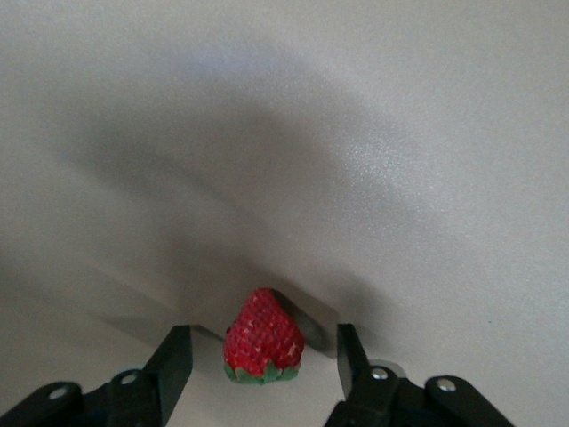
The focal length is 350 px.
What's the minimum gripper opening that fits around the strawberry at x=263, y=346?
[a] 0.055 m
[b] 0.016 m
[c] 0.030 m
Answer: [c]
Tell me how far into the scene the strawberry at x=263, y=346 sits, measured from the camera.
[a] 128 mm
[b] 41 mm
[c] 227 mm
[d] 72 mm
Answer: [a]
